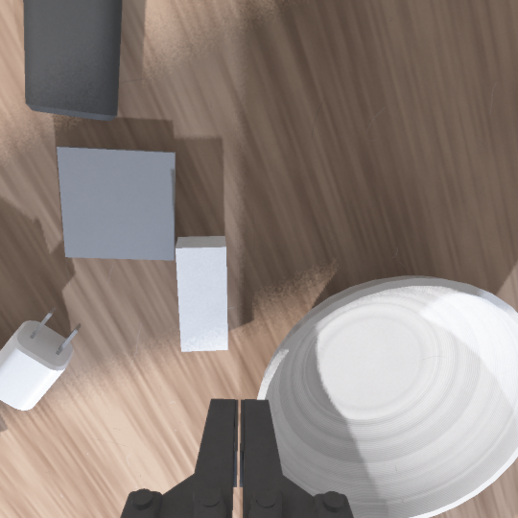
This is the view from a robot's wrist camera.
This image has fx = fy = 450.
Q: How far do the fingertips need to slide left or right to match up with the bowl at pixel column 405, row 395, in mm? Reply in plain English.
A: Estimate: 83 mm to the right.
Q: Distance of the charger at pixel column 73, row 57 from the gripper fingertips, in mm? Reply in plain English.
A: Around 133 mm to the charger at pixel column 73, row 57.
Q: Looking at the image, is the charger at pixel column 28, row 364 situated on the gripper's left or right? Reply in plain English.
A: Easy: left.
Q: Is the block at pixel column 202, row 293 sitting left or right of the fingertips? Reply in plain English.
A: The answer is left.
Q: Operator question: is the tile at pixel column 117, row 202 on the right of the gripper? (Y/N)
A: N
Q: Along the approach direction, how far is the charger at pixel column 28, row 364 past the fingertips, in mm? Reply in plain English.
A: Close to 42 mm.
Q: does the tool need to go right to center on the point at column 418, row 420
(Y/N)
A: Y
